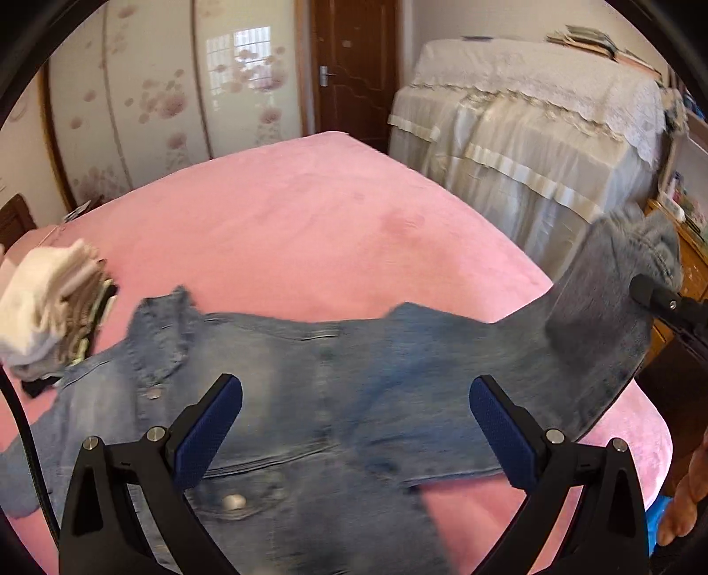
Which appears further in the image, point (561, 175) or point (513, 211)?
point (513, 211)

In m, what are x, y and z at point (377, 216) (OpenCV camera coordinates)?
(0.049, -0.173, 0.541)

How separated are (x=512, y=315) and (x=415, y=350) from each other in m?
0.175

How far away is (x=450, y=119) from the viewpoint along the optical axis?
3.391 feet

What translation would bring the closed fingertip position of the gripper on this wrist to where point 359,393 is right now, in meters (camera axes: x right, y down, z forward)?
(0.006, 0.056, 0.126)

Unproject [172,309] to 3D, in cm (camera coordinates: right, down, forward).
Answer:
(-26.7, 1.3, 33.9)

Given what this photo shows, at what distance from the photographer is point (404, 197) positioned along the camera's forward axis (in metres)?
0.598

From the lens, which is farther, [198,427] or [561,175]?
[561,175]

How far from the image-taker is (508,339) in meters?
0.304

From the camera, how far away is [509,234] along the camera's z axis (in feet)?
3.165

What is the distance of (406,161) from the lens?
5.062ft

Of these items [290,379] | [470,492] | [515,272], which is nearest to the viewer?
[470,492]

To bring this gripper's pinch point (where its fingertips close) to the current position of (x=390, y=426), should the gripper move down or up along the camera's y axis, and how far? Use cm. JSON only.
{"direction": "down", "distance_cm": 8.2}

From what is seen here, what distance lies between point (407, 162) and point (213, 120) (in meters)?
1.369

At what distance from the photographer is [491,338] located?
1.001 ft

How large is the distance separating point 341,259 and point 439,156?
1070mm

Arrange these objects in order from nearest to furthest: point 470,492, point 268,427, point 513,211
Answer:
point 470,492, point 268,427, point 513,211

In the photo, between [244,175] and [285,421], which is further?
[244,175]

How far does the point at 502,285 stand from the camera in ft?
1.283

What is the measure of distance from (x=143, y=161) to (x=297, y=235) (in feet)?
6.145

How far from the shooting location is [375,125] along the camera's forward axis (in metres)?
2.374

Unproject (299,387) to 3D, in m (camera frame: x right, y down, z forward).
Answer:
(-0.058, 0.093, 0.279)

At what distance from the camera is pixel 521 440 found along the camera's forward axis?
63 mm

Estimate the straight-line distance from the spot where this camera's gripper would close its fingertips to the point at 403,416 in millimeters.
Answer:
141

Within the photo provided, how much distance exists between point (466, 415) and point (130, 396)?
0.406m

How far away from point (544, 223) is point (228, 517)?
1.142 meters

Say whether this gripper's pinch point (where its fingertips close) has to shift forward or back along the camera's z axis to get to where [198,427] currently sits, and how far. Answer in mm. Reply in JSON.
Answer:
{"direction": "back", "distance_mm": 59}
